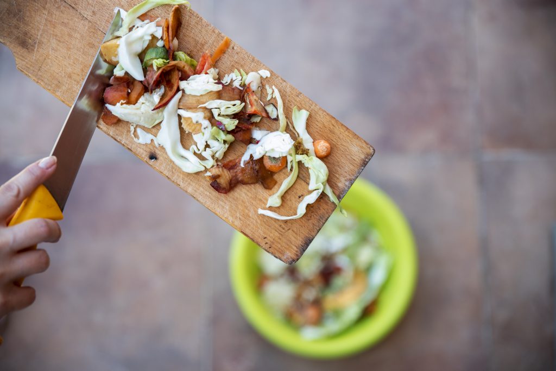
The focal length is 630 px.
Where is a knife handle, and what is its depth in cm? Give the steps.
Location: (37, 211)
Edge pixels: (16, 283), (46, 189)
Span in the image = √((46 − 16)² + (283 − 189)²) = 99 px
Real span ≈ 10.2 cm
Depth = focal length × real span / span in the image = 630 × 10.2 / 99 = 64.9 cm
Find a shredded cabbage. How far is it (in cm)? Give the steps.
Location: (175, 139)
Edge pixels: (165, 107), (187, 171)
Span in the image = √((187 − 165)² + (171 − 107)²) = 68 px
Real span ≈ 7.4 cm
Depth = focal length × real span / span in the image = 630 × 7.4 / 68 = 68.6 cm
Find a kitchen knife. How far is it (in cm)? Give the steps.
Location: (70, 142)
Edge pixels: (17, 282), (119, 13)
Span in the image = √((119 − 17)² + (282 − 13)²) = 288 px
Real span ≈ 30.5 cm
Depth = focal length × real span / span in the image = 630 × 30.5 / 288 = 66.7 cm
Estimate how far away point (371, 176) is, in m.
0.995
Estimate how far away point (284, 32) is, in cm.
101.4
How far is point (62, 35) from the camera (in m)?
0.684
